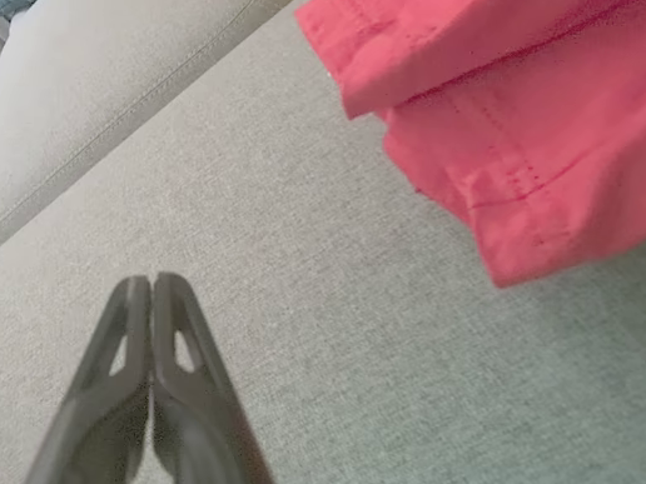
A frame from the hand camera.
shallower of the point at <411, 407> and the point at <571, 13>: point at <571, 13>
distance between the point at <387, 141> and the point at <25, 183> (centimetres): 56.2
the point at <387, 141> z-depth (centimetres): 19.4
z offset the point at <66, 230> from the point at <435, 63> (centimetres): 21.9
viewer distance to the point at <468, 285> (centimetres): 20.6
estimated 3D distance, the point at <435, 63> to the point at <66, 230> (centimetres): 29.2
